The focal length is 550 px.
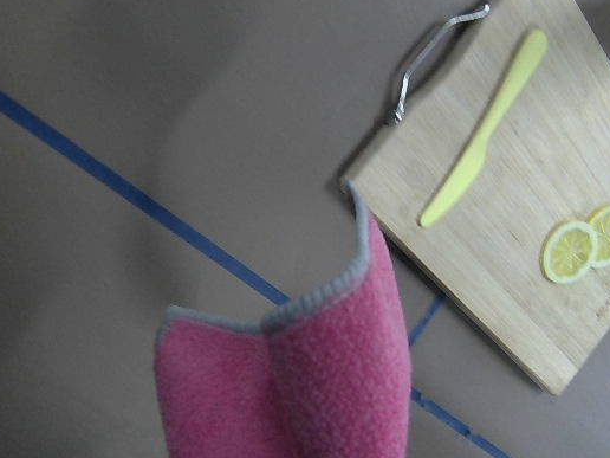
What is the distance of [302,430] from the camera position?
15.7cm

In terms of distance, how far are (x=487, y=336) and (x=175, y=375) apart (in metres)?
0.368

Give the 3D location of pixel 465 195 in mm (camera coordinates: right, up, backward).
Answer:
(127, 26, -433)

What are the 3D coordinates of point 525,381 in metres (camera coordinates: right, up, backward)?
(0.216, -0.149, -0.527)

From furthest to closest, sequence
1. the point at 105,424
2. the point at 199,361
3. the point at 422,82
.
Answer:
the point at 422,82 → the point at 105,424 → the point at 199,361

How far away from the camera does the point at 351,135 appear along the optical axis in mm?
400

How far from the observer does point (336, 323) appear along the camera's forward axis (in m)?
0.153

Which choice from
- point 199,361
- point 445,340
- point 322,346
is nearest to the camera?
point 322,346

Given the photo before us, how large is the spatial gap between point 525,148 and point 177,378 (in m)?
0.357

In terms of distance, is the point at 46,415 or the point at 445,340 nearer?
the point at 46,415

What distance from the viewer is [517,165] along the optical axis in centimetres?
44.7

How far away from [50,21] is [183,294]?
180mm

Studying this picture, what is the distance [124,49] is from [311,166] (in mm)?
140

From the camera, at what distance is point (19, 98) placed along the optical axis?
316 millimetres

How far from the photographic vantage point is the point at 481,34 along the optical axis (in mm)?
407

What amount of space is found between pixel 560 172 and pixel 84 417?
1.372 ft

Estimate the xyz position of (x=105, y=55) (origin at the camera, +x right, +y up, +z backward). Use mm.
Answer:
(-116, 101, -329)

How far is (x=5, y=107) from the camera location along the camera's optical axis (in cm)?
31.4

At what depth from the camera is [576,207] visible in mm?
484

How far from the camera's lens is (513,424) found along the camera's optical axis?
1.750 feet

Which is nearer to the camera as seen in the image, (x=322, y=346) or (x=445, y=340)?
(x=322, y=346)

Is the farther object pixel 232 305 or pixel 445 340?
pixel 445 340

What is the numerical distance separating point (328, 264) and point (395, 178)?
0.081 m
